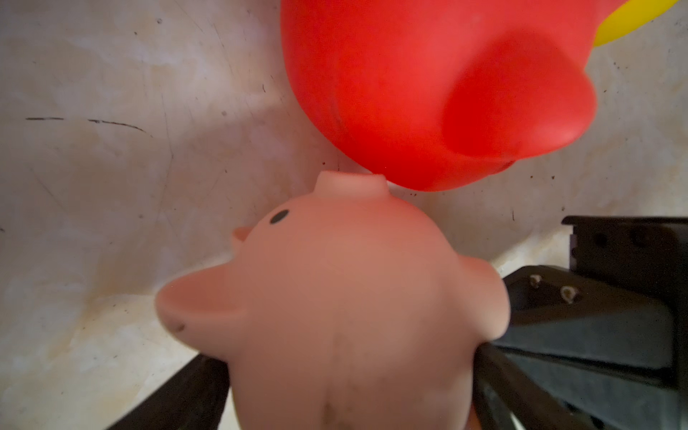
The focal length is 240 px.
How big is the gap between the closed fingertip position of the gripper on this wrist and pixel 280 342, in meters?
0.039

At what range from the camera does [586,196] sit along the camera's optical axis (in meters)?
0.208

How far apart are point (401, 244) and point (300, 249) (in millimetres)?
31

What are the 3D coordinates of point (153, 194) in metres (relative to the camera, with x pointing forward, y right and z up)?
(0.130, -0.105, 0.009)

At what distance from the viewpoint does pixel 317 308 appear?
0.066 m

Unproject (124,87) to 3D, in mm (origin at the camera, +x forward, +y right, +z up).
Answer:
(122, -113, 59)

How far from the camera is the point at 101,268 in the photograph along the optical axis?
128 millimetres

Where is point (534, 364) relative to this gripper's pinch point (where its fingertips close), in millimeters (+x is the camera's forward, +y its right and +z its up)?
(4, 76, -8)

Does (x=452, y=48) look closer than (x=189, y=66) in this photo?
Yes

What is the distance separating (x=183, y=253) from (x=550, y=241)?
27.2 centimetres

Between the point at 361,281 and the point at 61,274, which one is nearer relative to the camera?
the point at 361,281

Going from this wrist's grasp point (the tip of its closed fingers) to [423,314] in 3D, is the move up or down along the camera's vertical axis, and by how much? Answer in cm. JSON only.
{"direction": "up", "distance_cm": 2.4}

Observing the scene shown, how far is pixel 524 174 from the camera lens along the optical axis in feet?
0.623

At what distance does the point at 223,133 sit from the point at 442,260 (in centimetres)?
12.8

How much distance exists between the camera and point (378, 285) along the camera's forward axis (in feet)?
0.222

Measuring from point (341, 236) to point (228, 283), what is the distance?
3.9cm

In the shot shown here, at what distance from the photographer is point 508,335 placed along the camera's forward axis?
10.1cm

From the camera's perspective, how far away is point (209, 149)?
13.4cm

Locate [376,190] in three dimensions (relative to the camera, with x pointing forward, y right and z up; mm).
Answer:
(87, 11, 7)

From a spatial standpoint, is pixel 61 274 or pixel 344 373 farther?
pixel 61 274

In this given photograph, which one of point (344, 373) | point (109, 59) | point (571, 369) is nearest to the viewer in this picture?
point (344, 373)

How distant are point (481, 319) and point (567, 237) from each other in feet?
0.646

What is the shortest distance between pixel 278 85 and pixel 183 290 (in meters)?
0.112

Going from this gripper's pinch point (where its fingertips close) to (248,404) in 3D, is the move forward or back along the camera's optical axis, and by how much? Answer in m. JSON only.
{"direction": "back", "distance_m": 0.026}

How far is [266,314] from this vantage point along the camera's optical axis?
2.66 inches

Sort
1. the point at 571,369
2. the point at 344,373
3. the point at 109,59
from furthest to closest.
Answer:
the point at 109,59 > the point at 571,369 > the point at 344,373

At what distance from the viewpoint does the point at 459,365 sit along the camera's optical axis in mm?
72
